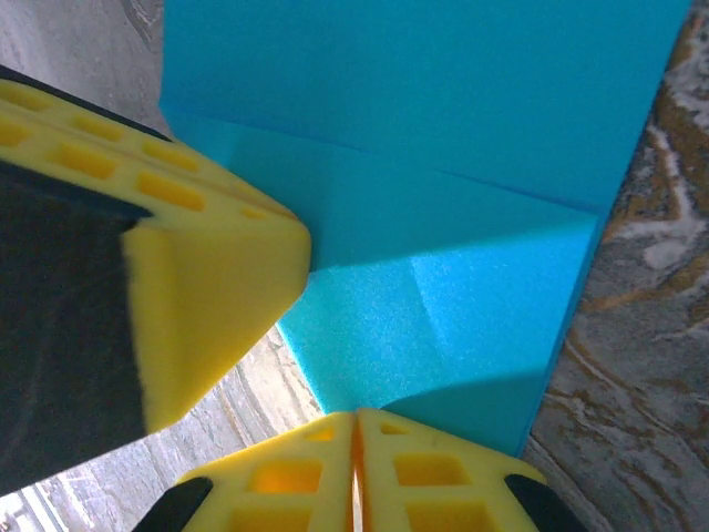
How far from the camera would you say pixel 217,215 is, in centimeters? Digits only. 6.7
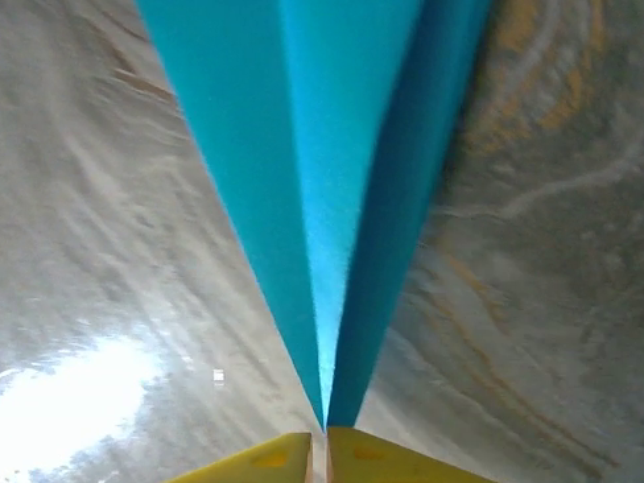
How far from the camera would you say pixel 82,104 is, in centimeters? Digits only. 13.3
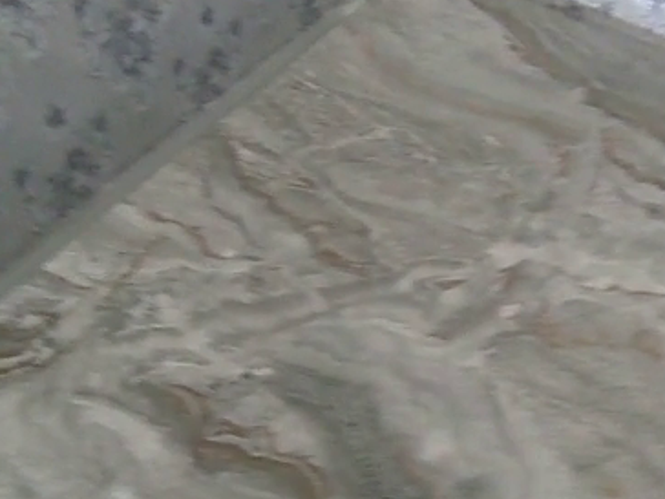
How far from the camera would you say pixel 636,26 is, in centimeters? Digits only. 48.0
